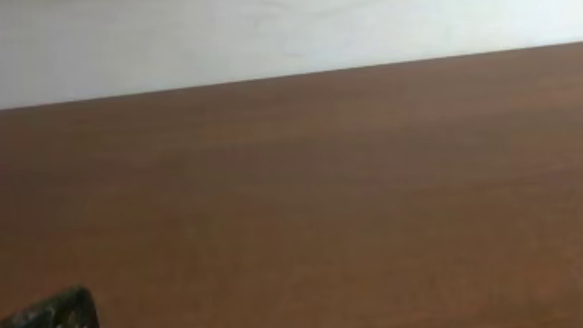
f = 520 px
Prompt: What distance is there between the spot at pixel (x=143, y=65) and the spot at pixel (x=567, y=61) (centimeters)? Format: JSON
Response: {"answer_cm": 48.5}

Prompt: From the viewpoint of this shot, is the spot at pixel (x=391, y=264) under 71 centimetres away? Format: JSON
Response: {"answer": true}

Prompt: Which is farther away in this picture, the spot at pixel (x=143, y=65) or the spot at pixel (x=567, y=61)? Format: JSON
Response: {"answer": "spot at pixel (x=143, y=65)"}

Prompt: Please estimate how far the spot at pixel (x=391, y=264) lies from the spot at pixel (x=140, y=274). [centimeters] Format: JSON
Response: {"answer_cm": 17.0}

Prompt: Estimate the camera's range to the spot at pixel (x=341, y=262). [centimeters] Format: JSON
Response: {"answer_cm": 34.7}

